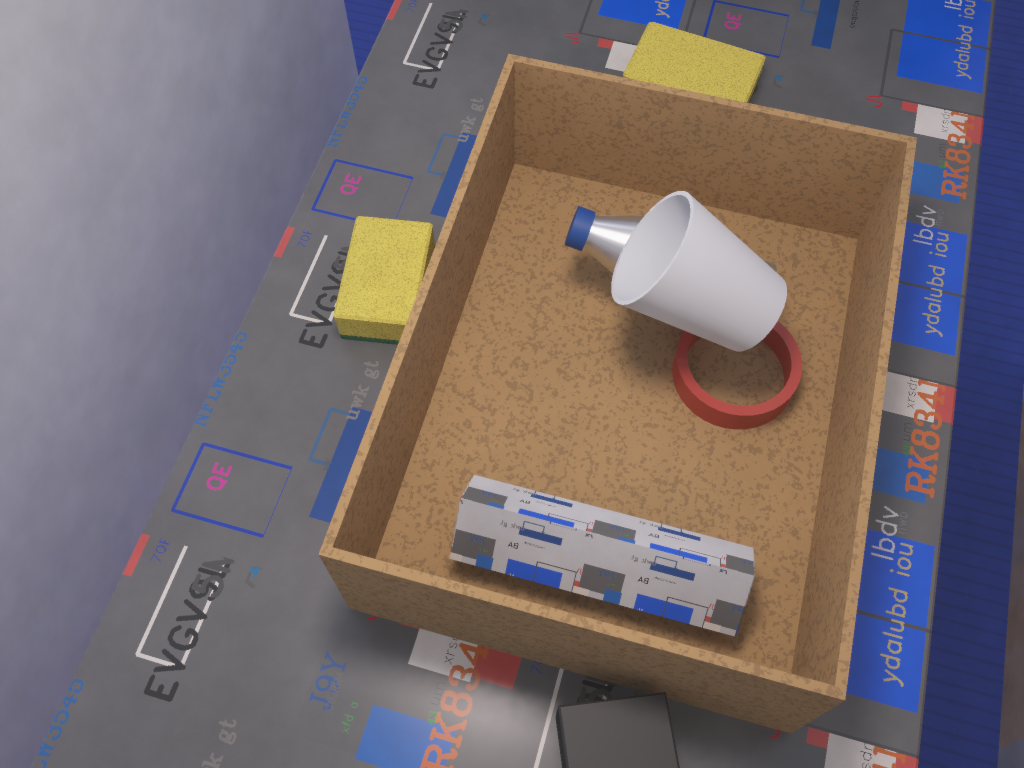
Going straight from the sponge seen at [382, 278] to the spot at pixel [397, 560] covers 8.4 in.
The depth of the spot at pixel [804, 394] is 29.8 in.
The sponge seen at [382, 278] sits 30.2 in from the camera.
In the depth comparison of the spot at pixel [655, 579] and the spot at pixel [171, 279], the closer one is the spot at pixel [655, 579].
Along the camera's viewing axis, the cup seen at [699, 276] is 24.9 in out.
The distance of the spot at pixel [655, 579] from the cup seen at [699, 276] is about 7.6 in.
